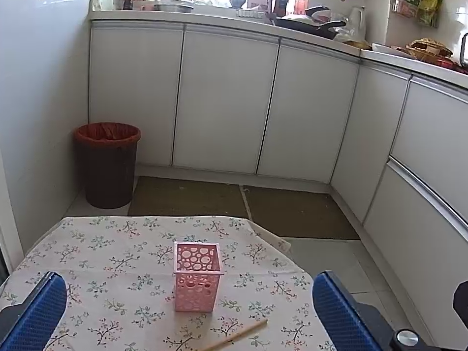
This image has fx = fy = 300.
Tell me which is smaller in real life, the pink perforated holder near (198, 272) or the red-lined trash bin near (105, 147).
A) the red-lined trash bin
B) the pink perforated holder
B
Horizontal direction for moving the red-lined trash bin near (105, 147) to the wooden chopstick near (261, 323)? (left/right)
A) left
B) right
B
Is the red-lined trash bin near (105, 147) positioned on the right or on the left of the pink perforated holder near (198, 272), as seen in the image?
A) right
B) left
B
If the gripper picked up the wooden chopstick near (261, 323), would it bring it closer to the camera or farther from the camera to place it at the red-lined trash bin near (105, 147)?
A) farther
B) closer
A
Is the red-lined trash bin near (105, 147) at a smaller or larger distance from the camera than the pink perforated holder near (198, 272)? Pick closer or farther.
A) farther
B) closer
A
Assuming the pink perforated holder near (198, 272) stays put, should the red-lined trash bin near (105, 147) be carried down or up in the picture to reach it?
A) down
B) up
A
